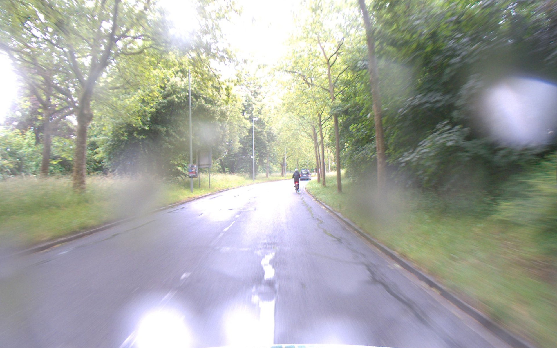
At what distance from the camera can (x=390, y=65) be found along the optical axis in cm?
1808

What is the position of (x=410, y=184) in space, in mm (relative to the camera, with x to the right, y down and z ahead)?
(5511, 532, 20270)

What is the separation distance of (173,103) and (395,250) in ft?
96.0

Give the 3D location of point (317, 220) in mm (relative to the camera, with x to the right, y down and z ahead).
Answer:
(1120, 1539, 15276)

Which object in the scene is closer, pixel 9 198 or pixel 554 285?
pixel 554 285

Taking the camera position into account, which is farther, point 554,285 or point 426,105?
point 426,105

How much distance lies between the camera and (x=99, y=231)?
1298 cm

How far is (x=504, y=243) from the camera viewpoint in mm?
8183

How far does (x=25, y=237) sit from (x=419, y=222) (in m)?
8.99

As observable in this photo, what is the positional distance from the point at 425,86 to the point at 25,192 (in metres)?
13.5

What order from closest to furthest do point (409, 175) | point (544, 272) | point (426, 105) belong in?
1. point (544, 272)
2. point (426, 105)
3. point (409, 175)

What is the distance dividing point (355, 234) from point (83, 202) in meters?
12.6

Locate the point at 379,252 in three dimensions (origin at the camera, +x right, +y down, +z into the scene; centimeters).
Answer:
(190, 153, 929)

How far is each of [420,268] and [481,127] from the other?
7.57 meters

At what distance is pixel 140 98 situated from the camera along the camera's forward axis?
3344cm

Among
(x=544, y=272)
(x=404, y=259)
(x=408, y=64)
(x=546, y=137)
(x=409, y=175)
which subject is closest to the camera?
(x=544, y=272)

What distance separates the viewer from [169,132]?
117 feet

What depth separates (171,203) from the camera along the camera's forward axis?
21938 millimetres

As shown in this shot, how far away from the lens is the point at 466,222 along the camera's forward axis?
10.7 meters

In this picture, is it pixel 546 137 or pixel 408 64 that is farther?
pixel 408 64

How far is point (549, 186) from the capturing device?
578 centimetres

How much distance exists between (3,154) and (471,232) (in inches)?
1614

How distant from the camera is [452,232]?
8.77 meters
